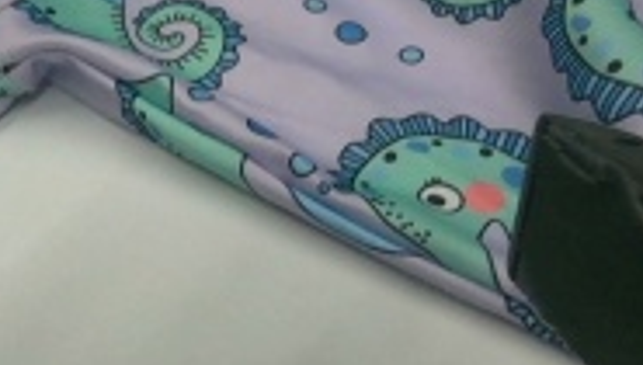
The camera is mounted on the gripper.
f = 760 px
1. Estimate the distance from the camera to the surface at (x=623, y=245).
approx. 9.2 centimeters
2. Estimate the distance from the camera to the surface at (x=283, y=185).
approx. 16.5 centimeters
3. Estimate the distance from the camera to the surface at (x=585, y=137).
approx. 10.0 centimeters
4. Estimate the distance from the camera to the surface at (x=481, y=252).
approx. 15.9 centimeters
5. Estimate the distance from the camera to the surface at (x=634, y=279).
approx. 9.0 centimeters
